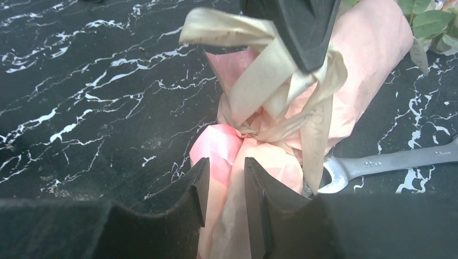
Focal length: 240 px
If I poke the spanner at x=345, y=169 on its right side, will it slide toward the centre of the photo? Yes.
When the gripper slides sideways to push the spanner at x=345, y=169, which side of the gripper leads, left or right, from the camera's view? Right.
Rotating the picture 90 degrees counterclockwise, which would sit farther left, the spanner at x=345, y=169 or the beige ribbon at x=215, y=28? The beige ribbon.
